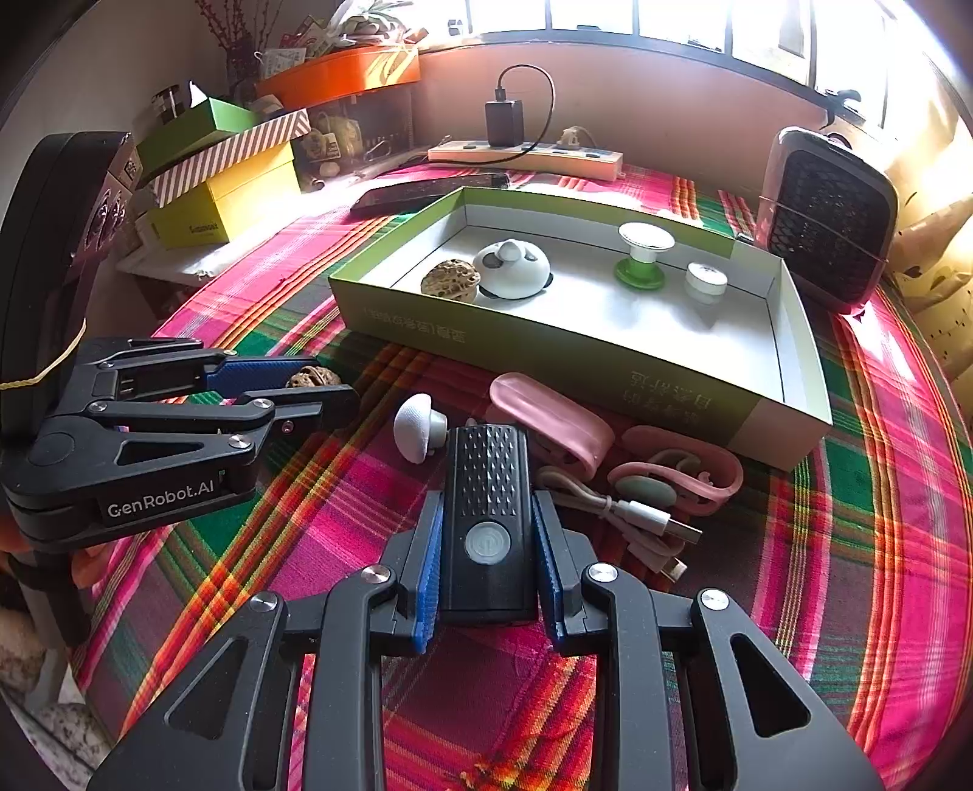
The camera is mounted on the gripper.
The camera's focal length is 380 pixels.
to bring the black flashlight to the power strip, closer to camera or farther from camera?

farther

Is the black flashlight narrower than 4 centimetres or not? Reply YES or NO.

YES

Toward the power strip, does the black flashlight need to move up or down in the image?

up

